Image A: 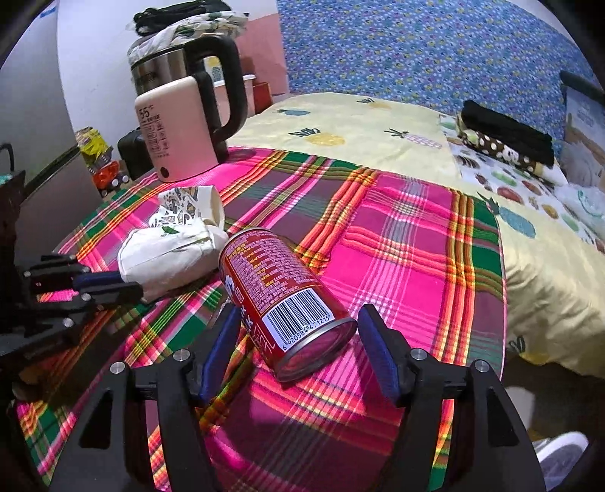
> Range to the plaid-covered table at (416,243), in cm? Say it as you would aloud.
nineteen centimetres
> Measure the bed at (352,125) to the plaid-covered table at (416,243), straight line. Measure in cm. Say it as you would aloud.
sixty-six centimetres
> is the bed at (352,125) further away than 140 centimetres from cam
no
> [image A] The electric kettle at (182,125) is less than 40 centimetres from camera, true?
yes
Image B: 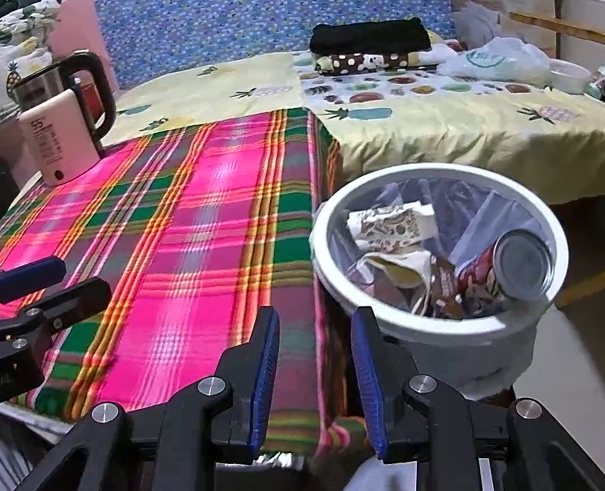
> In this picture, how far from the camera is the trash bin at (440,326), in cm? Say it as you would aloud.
twenty-two centimetres
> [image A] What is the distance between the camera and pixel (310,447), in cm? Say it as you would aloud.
nine centimetres
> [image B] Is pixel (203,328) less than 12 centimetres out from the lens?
no
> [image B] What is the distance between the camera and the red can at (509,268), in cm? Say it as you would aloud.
twenty centimetres
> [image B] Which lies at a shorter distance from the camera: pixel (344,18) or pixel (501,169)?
pixel (501,169)
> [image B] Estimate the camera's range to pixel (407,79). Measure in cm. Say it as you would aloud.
ninety-seven centimetres
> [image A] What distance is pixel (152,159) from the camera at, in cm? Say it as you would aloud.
thirty-one centimetres
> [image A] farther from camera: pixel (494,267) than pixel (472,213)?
no
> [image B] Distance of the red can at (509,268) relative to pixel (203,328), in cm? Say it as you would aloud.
twenty-two centimetres
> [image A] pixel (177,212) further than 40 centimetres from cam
no
